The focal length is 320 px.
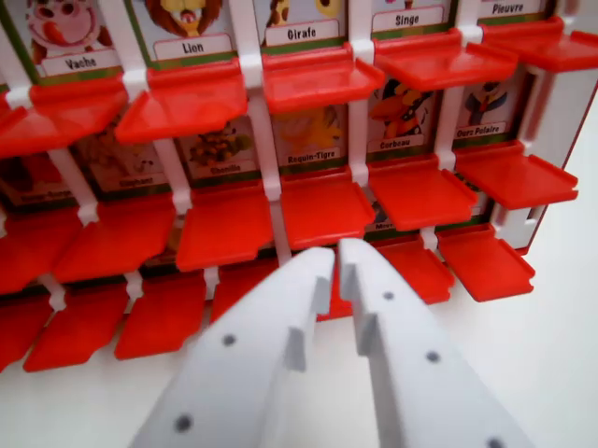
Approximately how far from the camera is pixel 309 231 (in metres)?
0.092

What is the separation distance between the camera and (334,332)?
0.150 m

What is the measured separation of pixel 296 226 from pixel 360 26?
0.191ft

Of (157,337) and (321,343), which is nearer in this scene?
(157,337)

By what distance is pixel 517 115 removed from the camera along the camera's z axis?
0.385ft

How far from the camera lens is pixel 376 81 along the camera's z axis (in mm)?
71

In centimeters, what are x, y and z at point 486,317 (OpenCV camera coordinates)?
(8.6, 4.9, 15.2)

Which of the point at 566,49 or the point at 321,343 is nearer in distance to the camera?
the point at 566,49

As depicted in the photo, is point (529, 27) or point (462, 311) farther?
point (462, 311)

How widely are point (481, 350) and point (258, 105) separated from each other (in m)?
0.144

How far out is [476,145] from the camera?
123 millimetres

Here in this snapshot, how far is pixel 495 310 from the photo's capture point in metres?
0.153

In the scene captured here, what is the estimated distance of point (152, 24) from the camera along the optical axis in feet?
0.284

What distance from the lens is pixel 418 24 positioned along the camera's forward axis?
9.5 centimetres

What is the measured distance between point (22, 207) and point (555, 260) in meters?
0.227

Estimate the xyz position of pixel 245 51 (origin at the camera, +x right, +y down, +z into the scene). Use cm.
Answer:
(-1.6, -4.5, 8.9)

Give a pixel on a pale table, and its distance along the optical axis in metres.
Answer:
(560,373), 0.146 metres

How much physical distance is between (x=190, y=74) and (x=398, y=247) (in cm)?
10.2
